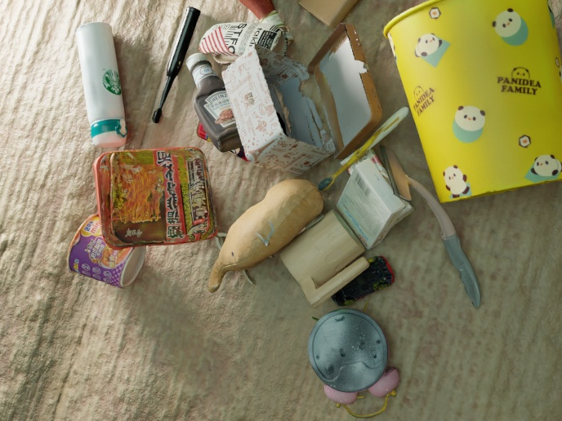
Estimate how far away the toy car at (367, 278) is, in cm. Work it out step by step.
Endpoints: (337, 305), (386, 258)
Actual size ~ 10.1 cm
Apparent size = sqrt((386 - 337)**2 + (305 - 258)**2) = 68 px
Focal length ~ 750 px
Depth = focal length * actual size / apparent size = 750 * 10.1 / 68 = 111.4 cm
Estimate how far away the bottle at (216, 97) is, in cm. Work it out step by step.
Endpoints: (198, 52), (222, 152)
Actual size ~ 16.7 cm
Apparent size = sqrt((222 - 198)**2 + (152 - 52)**2) = 103 px
Depth = focal length * actual size / apparent size = 750 * 16.7 / 103 = 121.6 cm
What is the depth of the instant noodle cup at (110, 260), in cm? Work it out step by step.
Endpoints: (74, 235), (138, 274)
Actual size ~ 12.5 cm
Apparent size = sqrt((138 - 74)**2 + (274 - 235)**2) = 75 px
Depth = focal length * actual size / apparent size = 750 * 12.5 / 75 = 125.0 cm
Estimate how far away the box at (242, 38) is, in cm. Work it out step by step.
Endpoints: (198, 46), (286, 38)
Actual size ~ 14.7 cm
Apparent size = sqrt((286 - 198)**2 + (46 - 38)**2) = 88 px
Depth = focal length * actual size / apparent size = 750 * 14.7 / 88 = 125.3 cm
